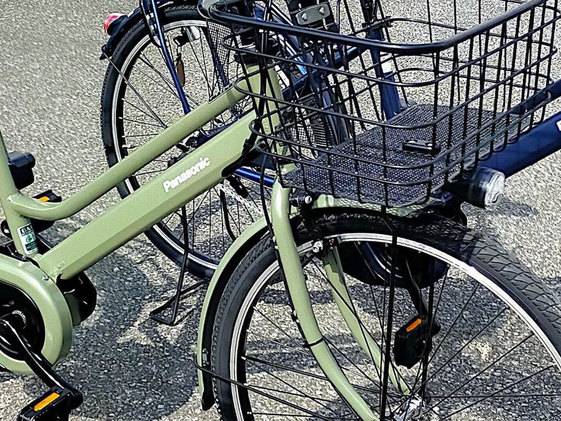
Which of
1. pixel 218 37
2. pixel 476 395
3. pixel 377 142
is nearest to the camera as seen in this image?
pixel 377 142

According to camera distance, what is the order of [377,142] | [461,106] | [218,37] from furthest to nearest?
[218,37] → [377,142] → [461,106]

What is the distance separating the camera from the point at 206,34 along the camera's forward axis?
132 inches

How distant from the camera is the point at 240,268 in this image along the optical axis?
227cm

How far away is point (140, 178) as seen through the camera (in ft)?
12.5

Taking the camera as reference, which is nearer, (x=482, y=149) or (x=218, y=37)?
(x=482, y=149)

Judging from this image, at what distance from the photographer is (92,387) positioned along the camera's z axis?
10.2 feet

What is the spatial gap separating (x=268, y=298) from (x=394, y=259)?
3.56 feet

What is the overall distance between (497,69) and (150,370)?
5.40 feet

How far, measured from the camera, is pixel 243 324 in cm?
232

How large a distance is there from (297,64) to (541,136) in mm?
856

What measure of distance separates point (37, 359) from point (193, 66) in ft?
5.51

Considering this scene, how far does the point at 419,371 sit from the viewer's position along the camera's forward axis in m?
2.37

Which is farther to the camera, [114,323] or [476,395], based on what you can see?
[114,323]

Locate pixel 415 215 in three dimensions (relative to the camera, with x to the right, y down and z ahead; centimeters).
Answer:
(27, 1, 204)

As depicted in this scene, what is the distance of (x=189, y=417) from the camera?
298 centimetres

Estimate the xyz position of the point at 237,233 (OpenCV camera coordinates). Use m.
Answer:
(-0.16, 0.08, 3.77)

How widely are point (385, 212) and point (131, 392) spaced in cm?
130

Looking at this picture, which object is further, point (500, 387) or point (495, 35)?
point (500, 387)

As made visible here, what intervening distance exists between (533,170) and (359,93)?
100 inches

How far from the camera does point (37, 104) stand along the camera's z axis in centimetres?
501

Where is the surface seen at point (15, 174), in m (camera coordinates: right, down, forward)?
(-0.70, -0.10, 2.78)

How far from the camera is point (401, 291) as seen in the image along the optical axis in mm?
2687
